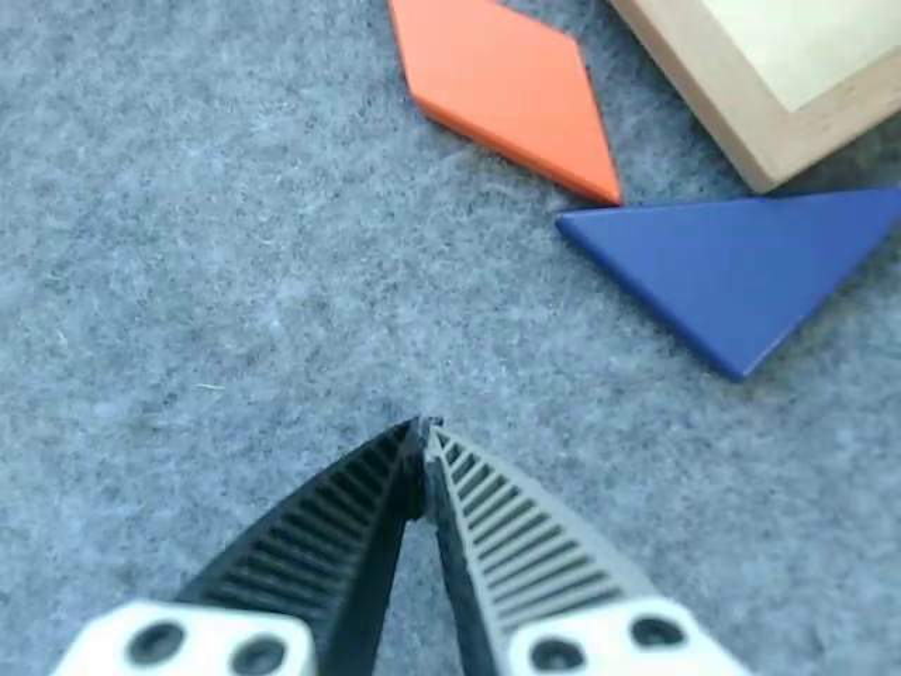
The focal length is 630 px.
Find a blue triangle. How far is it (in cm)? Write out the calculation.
Position in the image: (734, 273)
Opposite edges: (728, 203), (740, 380)
Span in pixels = √((740 - 728)² + (380 - 203)²) = 177 px
Real span ≈ 3.4 cm
Depth = focal length × real span / span in pixels = 630 × 3.4 / 177 = 12.1 cm
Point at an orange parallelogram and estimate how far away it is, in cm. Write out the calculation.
Position in the image: (501, 78)
Opposite edges: (483, 143), (542, 26)
Span in pixels = √((542 - 483)² + (143 - 26)²) = 131 px
Real span ≈ 2.6 cm
Depth = focal length × real span / span in pixels = 630 × 2.6 / 131 = 12.5 cm
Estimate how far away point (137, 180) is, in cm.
15.3
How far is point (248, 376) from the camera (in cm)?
14.5
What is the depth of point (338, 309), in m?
0.142
